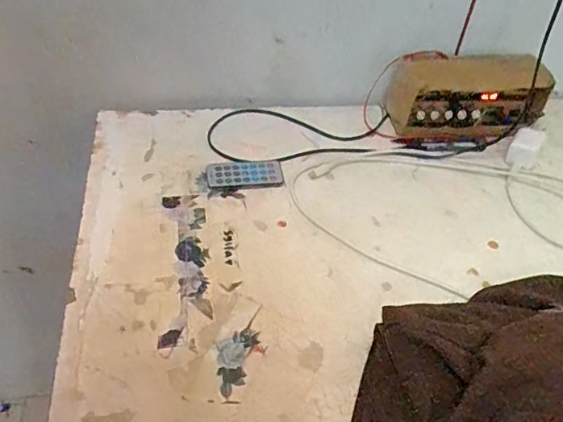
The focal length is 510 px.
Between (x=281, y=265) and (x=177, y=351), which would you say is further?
(x=281, y=265)

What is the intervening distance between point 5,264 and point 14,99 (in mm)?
341

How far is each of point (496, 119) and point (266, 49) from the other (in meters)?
0.297

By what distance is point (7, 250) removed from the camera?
84.0 centimetres

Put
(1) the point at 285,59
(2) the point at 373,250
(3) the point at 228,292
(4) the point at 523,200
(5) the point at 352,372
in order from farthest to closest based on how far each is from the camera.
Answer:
1. (1) the point at 285,59
2. (4) the point at 523,200
3. (2) the point at 373,250
4. (3) the point at 228,292
5. (5) the point at 352,372

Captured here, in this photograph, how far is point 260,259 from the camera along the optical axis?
1.632 ft

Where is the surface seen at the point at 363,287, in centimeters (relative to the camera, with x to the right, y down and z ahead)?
(7.7, 7.2, 48.1)

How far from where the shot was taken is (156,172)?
58.2 centimetres

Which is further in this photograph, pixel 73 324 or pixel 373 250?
pixel 373 250

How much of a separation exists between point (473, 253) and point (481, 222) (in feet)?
0.162

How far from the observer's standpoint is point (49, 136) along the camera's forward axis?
69.4cm

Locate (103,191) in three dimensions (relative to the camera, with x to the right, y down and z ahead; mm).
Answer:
(-196, -22, 557)

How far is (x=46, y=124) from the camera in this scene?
686mm

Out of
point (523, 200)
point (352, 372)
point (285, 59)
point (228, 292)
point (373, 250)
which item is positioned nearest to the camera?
point (352, 372)

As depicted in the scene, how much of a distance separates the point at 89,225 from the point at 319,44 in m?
0.356

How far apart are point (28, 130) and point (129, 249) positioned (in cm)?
29.4

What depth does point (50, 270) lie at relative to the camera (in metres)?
0.875

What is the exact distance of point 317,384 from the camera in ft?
1.347

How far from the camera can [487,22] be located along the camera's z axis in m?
0.647

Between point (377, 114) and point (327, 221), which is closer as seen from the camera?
point (327, 221)

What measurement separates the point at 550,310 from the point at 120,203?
0.424 meters

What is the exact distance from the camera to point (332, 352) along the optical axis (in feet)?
1.414

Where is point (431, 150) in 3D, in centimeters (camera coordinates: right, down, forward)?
(18.4, -7.4, 62.7)
